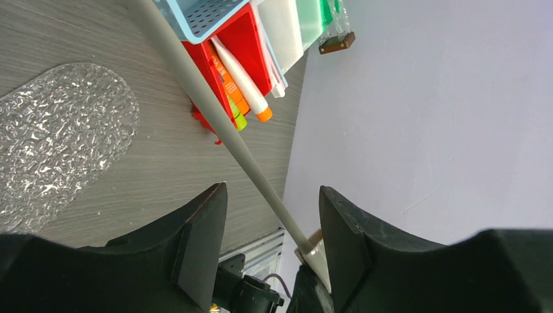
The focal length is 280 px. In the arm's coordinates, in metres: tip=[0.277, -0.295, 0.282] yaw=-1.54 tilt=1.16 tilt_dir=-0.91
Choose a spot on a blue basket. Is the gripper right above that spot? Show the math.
Blue basket: at (194, 16)
Going straight down, the gripper lands at: (29, 137)
Gap right in the image ≈ 0.189 m
Gap up in the image ≈ 0.129 m
Image right, in the arm's axes = (cos(yaw), sin(yaw)) = (cos(-1.54), sin(-1.54)) = (0.031, -1.000)
Image up, in the arm's axes = (-sin(yaw), cos(yaw)) = (1.000, 0.031)
Move = gap right * image right + gap up * image up = 0.189 * (0.031, -1.000) + 0.129 * (1.000, 0.031) = (0.135, -0.185) m
Goal = tip + move = (0.277, -0.295) + (0.135, -0.185) = (0.412, -0.480) m
Length of the move = sqrt(0.135^2 + (-0.185)^2) = 0.229 m
Lined up (within 0.02 m)? 0.229 >= 0.02, so no
